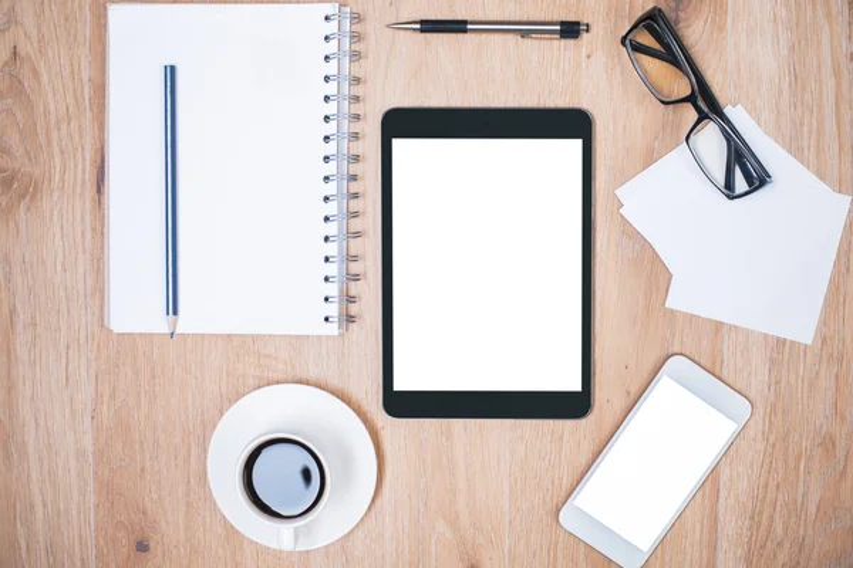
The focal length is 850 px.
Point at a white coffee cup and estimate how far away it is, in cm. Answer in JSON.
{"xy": [283, 483], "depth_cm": 52.5}
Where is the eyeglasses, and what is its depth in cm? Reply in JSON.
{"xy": [694, 91], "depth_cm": 54.0}
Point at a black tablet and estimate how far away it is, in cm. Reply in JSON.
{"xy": [488, 261], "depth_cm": 55.3}
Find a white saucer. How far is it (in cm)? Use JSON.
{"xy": [312, 428], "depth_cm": 55.1}
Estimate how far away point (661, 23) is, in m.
0.534
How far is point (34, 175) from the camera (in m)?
0.568
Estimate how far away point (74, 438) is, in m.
0.569
